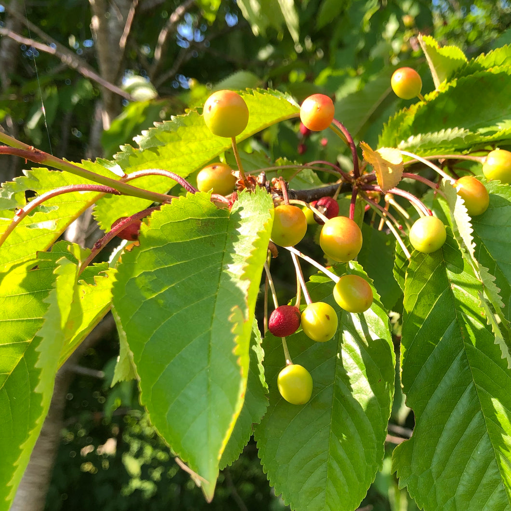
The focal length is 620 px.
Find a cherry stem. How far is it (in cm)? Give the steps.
Location: (276, 305)
Edges: (266, 261), (289, 364)
Size in pixels = sqrt((289 - 266)^2 + (364 - 261)^2) = 106 px
Physical size: about 3.0 cm
Depth = focal length * physical size / size in pixels = 620 * 3.0 / 106 = 17.5 cm
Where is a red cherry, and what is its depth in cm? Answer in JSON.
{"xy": [284, 321], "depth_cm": 16.7}
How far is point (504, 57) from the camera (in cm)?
20.5
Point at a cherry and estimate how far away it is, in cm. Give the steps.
Location: (226, 113)
Edges: (214, 92), (236, 135)
Size in pixels = sqrt((236 - 214)^2 + (135 - 92)^2) = 48 px
Physical size: about 1.3 cm
Depth = focal length * physical size / size in pixels = 620 * 1.3 / 48 = 16.8 cm
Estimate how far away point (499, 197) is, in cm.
17.9
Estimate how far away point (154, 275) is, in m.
0.142
